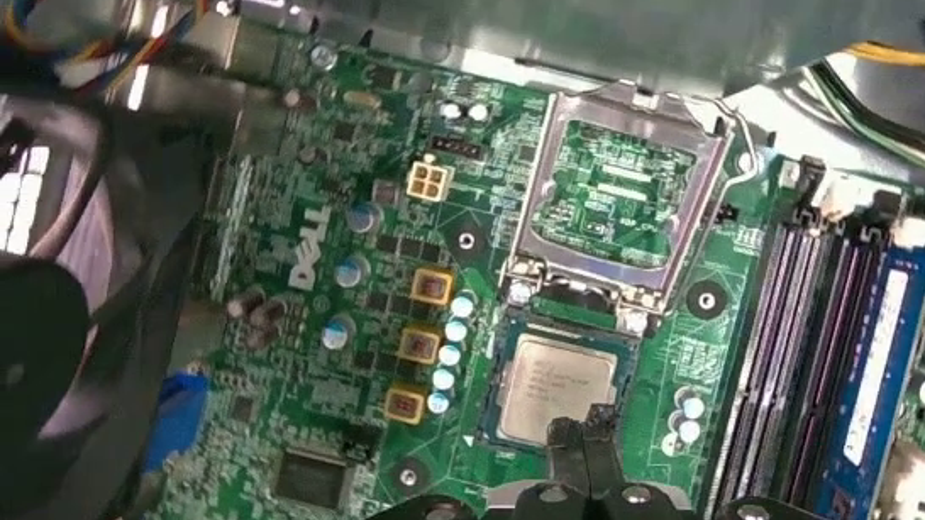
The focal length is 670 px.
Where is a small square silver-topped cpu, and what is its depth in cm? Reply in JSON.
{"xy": [554, 378], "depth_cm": 19.8}
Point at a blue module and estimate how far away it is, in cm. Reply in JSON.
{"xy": [844, 488], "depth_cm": 18.4}
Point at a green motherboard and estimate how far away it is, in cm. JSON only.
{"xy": [378, 224], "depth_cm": 20.3}
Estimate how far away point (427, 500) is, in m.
0.10
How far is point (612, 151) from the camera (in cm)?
20.4
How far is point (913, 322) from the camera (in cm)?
17.2
